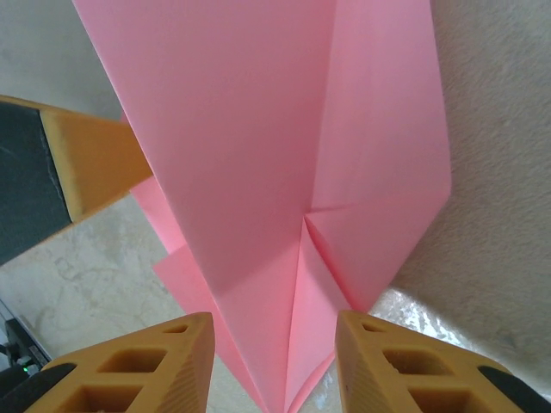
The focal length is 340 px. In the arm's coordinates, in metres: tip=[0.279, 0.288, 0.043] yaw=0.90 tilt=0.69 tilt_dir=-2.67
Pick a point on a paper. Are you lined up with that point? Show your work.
Paper: at (287, 120)
Going straight down, the gripper lands at: (327, 289)
Gap right in the image ≈ -0.009 m
Gap up in the image ≈ 0.057 m
Image right, in the arm's axes = (cos(yaw), sin(yaw)) = (cos(0.90), sin(0.90)) = (0.622, 0.783)
Image up, in the arm's axes = (-sin(yaw), cos(yaw)) = (-0.783, 0.622)
Move = gap right · image right + gap up · image up = -0.009 · (0.622, 0.783) + 0.057 · (-0.783, 0.622) = (-0.050, 0.028) m
New position = tip + move = (0.279, 0.288) + (-0.050, 0.028) = (0.229, 0.316) m
Distance to move = √((-0.050)² + 0.028²) = 0.057 m
Lined up (within 0.02 m)? 0.057 ≥ 0.02, so no
